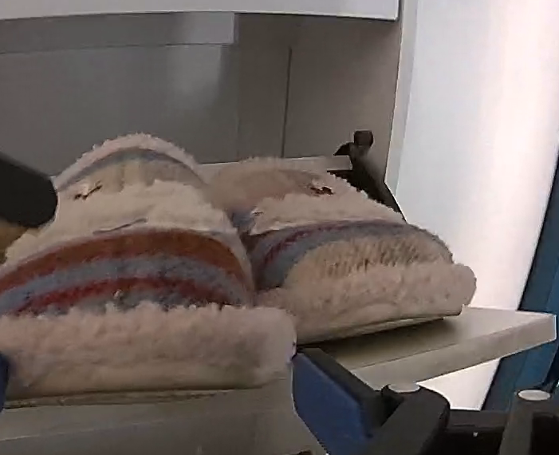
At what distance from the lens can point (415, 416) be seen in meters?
0.092

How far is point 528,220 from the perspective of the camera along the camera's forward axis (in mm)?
542

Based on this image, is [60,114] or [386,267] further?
[60,114]

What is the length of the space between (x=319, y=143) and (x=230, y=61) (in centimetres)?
10.2

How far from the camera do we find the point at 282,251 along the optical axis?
248 mm

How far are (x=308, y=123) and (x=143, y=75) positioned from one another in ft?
0.462

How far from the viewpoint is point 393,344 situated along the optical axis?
9.59 inches

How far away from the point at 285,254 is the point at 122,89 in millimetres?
275

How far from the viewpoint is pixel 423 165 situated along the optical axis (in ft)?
1.429

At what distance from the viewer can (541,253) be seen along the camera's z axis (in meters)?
0.563

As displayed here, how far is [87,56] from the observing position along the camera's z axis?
434 mm

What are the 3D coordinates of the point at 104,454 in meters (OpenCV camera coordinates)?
(-0.178, 0.244, 0.584)

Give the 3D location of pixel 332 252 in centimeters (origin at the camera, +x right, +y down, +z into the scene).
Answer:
(2.2, 1.0, 24.5)

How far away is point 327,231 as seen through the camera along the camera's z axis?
10.01 inches

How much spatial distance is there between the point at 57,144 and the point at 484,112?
0.345 meters

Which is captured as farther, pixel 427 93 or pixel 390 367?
pixel 427 93

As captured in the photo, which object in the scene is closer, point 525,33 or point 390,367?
point 390,367

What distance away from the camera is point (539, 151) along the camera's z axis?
1.669 feet

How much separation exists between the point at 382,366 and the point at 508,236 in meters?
0.371

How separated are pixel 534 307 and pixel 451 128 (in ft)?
0.831

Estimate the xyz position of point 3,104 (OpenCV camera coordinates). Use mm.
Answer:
(-211, -96, 421)
